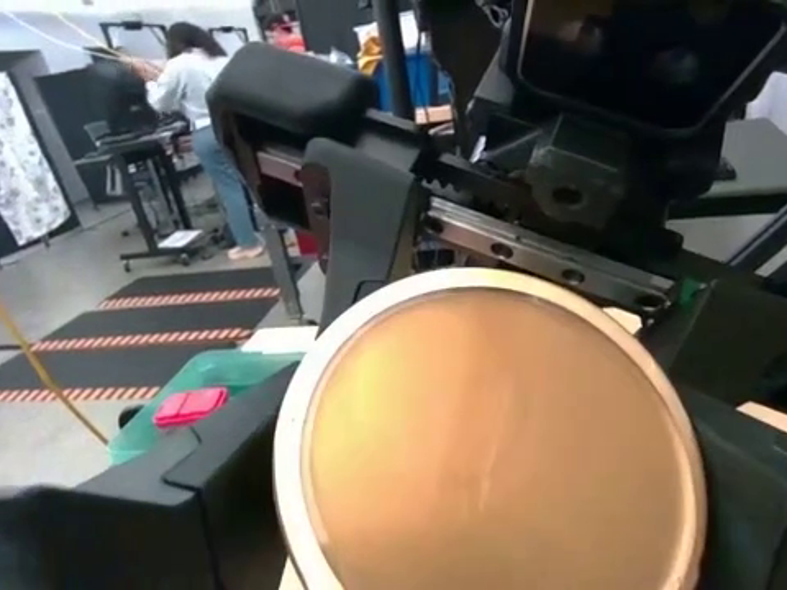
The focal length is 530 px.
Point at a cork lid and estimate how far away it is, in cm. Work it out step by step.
Position in the image: (489, 461)
Endpoints: (277, 429), (691, 429)
Span in the image = 691 - 277 = 414 px
True span ~ 6.1 cm
Depth = focal length * true span / span in the image = 530 * 6.1 / 414 = 7.8 cm
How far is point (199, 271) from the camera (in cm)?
401.6
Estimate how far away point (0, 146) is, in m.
5.301
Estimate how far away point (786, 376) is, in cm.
11.6
